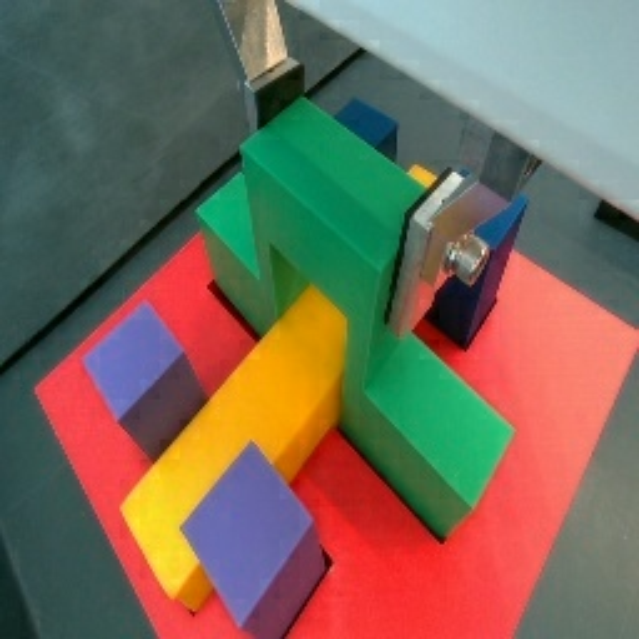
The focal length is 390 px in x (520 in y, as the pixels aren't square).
Of the two, the point at 363,83 and the point at 373,131, the farther is the point at 363,83.
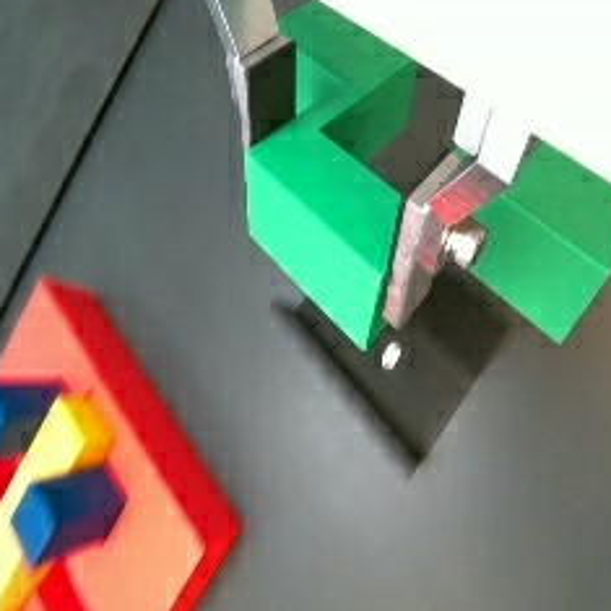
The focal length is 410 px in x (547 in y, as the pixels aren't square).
Of the two, the point at 477,609 and the point at 427,276, the farther is the point at 477,609.
